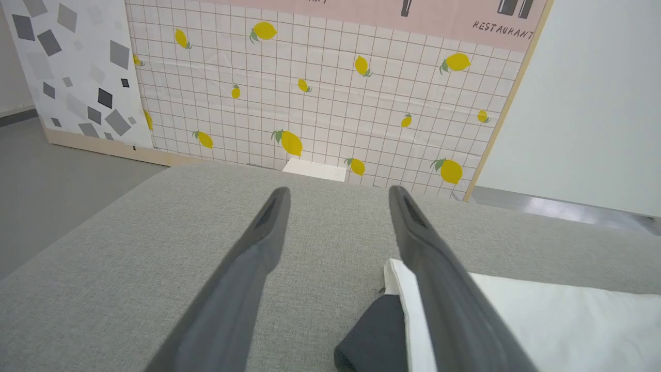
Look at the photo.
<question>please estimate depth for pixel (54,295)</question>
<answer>Roughly 209 millimeters</answer>
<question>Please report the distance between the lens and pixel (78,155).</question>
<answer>Roughly 1110 millimeters</answer>
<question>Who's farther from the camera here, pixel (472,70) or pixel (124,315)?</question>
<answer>Pixel (472,70)</answer>
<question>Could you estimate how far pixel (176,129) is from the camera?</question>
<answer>Roughly 1002 millimeters</answer>
